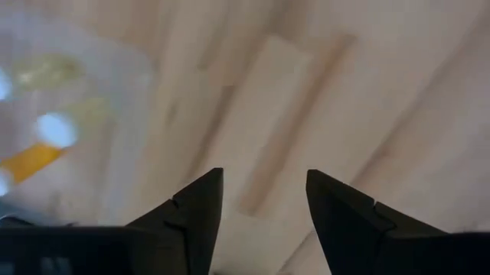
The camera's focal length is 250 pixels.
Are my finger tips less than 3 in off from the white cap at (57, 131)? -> nope
